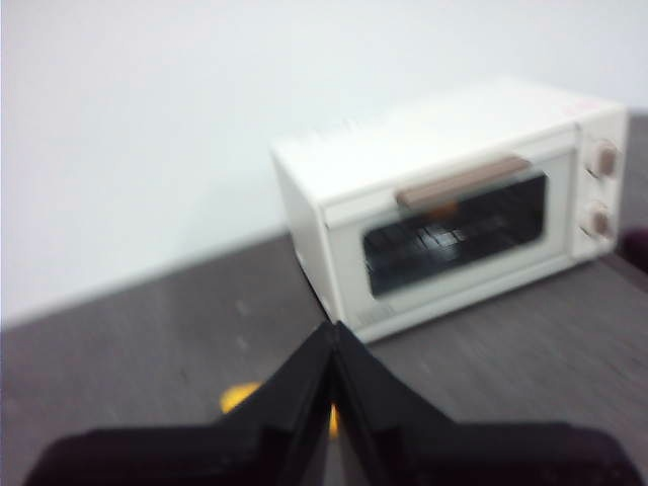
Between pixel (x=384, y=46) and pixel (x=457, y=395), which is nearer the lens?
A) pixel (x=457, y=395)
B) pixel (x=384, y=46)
A
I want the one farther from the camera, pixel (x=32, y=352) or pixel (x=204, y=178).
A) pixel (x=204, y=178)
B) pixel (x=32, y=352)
A
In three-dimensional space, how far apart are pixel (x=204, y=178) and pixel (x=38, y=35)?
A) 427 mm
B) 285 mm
B
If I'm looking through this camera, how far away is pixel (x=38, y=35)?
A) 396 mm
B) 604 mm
B
